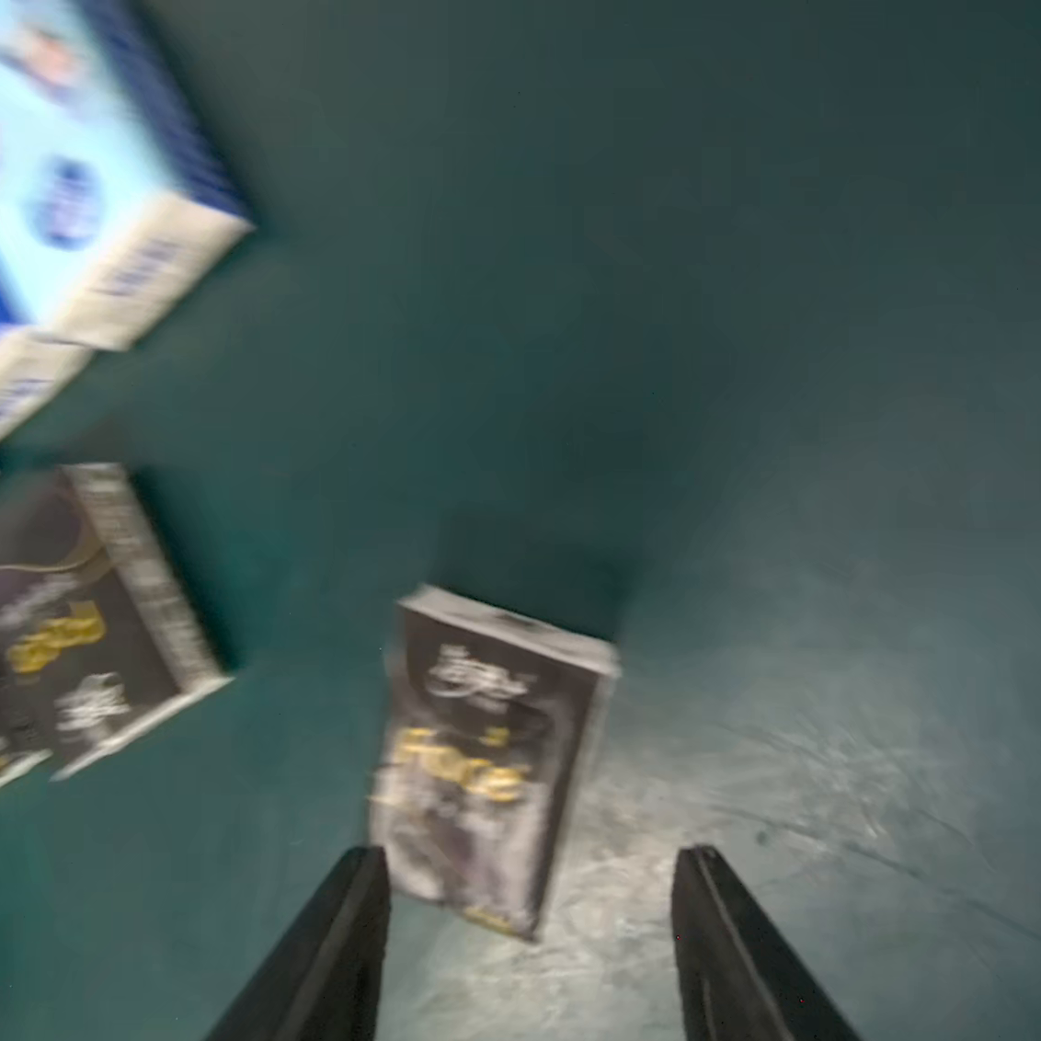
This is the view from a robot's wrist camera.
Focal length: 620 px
[request] Estimate the black pack at column 498, row 683's real width, not how big it looks in the image.
[reply] around 41 mm
[request] How much length does the black pack at column 498, row 683 have?
[reply] around 61 mm
[request] Please report the distance between the lens and the black pack at column 498, row 683.
[reply] around 128 mm
